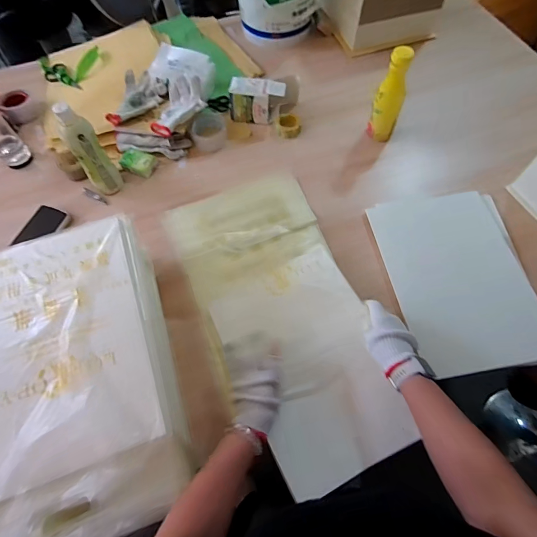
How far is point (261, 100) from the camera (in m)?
0.855
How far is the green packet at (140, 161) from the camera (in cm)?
84.4
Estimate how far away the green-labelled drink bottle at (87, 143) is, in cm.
74.2
